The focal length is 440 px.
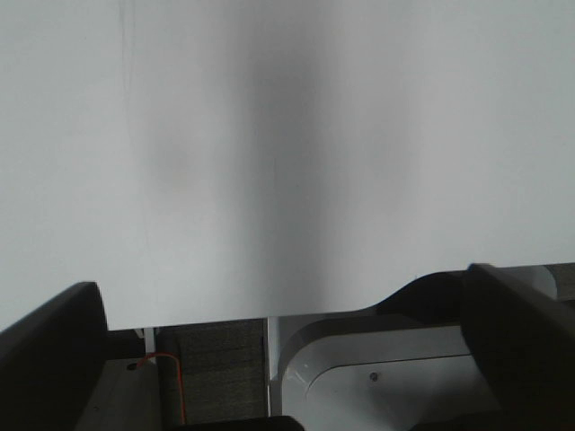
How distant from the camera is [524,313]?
9.4 cm

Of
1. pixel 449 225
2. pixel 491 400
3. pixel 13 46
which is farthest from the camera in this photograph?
pixel 491 400

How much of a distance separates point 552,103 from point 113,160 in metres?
0.274

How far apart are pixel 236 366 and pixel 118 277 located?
93.3 centimetres

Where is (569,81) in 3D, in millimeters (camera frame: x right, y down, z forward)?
(180, -73, 284)

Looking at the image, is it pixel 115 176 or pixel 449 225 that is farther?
pixel 449 225

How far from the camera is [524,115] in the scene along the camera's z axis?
285 mm

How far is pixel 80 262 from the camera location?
0.876ft

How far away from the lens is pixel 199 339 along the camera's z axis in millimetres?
1091

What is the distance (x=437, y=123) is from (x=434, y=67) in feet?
0.111

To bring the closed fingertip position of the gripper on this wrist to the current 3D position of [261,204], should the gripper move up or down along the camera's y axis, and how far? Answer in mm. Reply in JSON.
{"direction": "up", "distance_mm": 27}

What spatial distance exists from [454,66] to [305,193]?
120 millimetres

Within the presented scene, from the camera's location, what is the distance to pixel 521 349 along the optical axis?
0.316ft

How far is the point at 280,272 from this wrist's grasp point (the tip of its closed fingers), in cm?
16.4

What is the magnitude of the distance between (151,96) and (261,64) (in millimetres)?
66

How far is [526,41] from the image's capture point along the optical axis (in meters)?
0.275

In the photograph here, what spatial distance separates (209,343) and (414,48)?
98.1 centimetres

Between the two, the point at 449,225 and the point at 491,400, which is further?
the point at 491,400

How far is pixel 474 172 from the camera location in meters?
0.288

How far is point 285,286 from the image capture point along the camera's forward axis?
286 mm

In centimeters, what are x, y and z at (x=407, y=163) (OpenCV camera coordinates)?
(7.7, -2.0, 28.2)

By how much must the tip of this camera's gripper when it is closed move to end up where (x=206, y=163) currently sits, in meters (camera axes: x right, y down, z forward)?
(-0.048, -0.051, 0.144)

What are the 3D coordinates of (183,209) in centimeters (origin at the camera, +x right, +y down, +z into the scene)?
(-6.2, 0.8, 26.9)

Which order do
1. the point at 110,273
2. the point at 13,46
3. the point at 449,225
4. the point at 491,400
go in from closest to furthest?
the point at 13,46 < the point at 110,273 < the point at 449,225 < the point at 491,400

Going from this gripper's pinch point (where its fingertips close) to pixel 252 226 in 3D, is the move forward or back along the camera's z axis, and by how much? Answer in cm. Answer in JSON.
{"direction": "forward", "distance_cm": 15.6}

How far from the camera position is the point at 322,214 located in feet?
0.921
